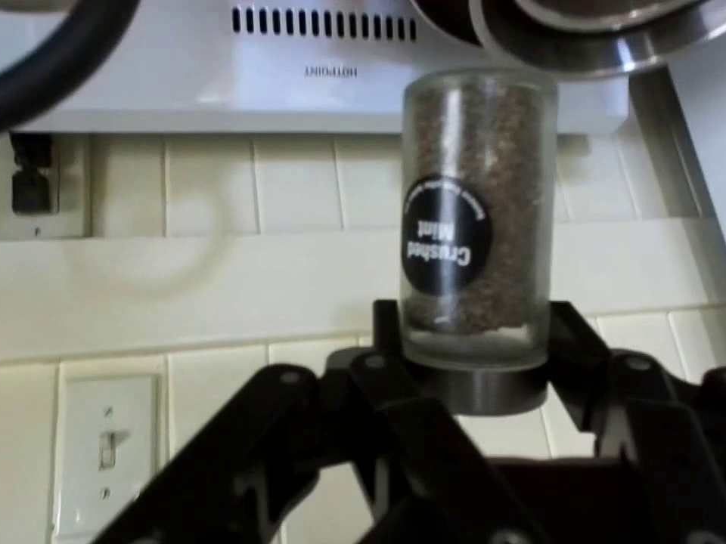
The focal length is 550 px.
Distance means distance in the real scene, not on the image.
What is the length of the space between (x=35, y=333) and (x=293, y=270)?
216 millimetres

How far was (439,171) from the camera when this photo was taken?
13.9 centimetres

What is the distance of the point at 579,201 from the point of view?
602 mm

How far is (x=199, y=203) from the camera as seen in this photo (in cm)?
52.1

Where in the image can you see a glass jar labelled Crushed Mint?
(512,189)

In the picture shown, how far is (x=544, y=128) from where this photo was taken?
0.458 feet

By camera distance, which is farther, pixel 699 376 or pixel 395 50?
pixel 699 376

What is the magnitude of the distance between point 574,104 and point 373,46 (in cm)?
20.7

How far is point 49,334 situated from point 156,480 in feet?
1.402

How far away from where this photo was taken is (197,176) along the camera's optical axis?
0.529 meters

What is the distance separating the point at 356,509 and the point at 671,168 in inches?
20.23

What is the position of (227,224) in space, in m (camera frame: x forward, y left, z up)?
(0.520, 0.127, 0.044)

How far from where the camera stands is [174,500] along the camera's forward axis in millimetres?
85

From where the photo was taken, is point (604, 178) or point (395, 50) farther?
point (604, 178)

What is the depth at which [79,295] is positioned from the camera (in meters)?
0.467

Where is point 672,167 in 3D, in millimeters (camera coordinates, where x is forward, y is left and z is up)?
(640, -359, 121)

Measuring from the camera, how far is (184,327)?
1.563ft

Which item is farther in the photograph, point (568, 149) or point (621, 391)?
point (568, 149)
